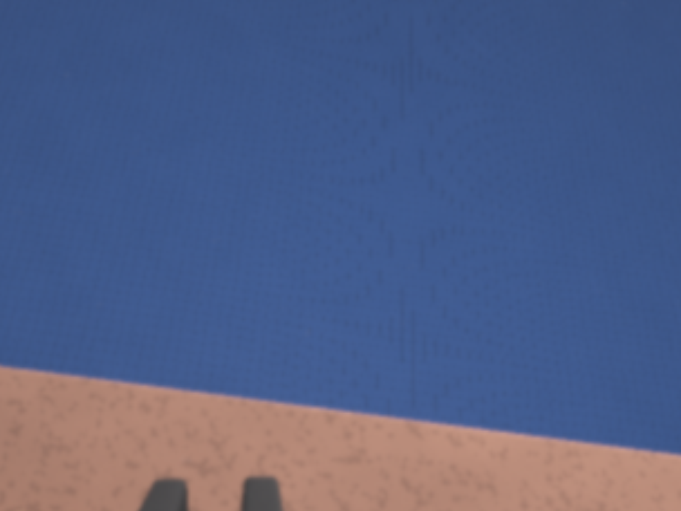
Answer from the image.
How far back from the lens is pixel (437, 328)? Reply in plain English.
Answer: Roughly 4.5 feet from the viewpoint.
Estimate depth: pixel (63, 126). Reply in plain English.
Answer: Approximately 4.8 feet.
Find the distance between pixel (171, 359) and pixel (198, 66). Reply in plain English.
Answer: About 2.0 feet apart.
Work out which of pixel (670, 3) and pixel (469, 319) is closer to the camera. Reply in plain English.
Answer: Should be pixel (469, 319).
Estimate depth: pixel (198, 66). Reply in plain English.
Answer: 5.3 feet from the camera.
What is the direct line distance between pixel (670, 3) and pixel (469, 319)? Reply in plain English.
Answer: 3.4 feet
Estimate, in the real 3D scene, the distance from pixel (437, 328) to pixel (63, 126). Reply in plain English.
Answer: Best guess: 2.3 feet.
